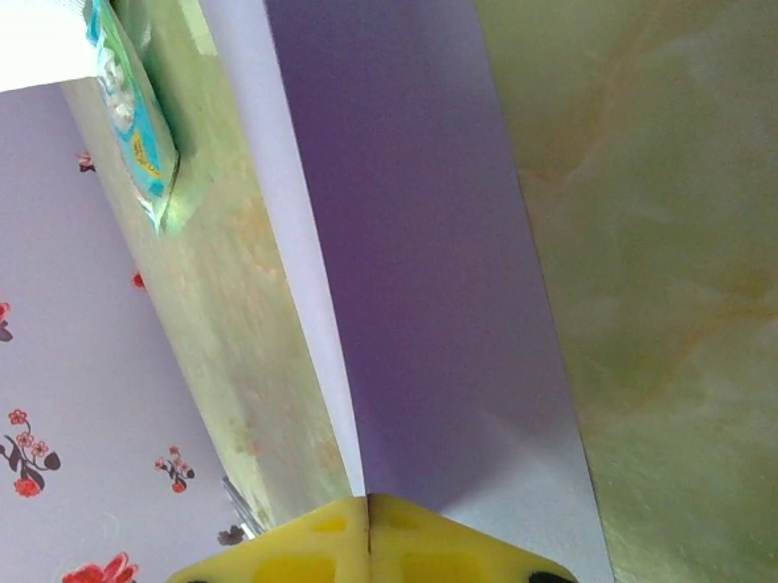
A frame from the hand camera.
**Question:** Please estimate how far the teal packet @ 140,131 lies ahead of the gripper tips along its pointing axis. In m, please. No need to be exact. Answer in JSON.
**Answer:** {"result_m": 0.16}

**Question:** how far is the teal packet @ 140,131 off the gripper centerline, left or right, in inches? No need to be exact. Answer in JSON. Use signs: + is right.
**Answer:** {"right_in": -4}

